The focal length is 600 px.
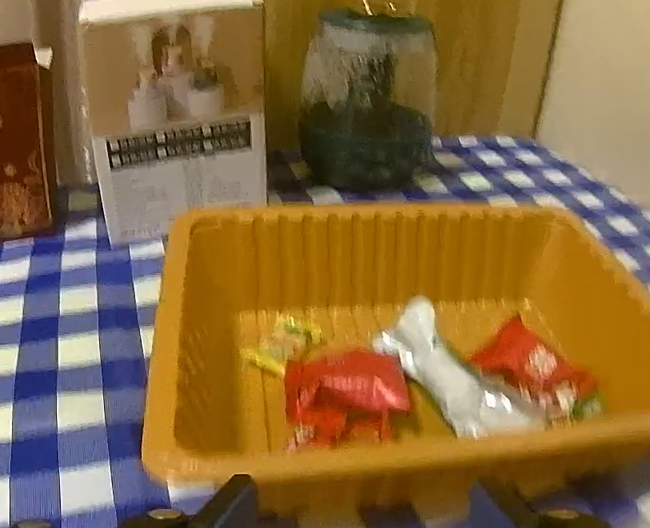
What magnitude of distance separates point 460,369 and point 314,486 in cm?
11.3

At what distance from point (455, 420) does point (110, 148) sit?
1.022 feet

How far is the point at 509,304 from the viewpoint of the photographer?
0.412m

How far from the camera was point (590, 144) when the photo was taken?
0.656 metres

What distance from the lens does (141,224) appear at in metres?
0.463

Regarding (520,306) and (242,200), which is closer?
(520,306)

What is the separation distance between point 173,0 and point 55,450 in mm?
320

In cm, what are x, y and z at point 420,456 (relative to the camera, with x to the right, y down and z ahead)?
(3.5, 7.0, 20.9)

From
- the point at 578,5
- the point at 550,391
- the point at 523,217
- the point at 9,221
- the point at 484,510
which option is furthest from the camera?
the point at 578,5

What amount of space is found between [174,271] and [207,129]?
0.550 feet

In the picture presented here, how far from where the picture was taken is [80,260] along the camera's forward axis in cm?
44.1

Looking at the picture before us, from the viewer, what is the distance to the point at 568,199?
58.3 cm

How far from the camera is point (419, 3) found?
59.6 cm

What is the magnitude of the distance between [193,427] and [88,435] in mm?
90

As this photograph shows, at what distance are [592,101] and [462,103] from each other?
157mm

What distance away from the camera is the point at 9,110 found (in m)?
0.404

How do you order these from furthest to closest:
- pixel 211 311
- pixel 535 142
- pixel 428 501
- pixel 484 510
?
pixel 535 142 > pixel 211 311 > pixel 428 501 > pixel 484 510

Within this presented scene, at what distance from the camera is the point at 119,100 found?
0.406m

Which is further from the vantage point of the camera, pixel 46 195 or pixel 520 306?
pixel 46 195

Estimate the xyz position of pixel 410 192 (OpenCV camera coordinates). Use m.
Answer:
(0.080, -0.070, 0.564)

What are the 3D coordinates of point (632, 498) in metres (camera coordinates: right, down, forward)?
(0.160, 0.119, 0.264)

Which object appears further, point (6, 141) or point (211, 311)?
point (6, 141)

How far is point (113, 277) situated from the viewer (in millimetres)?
423
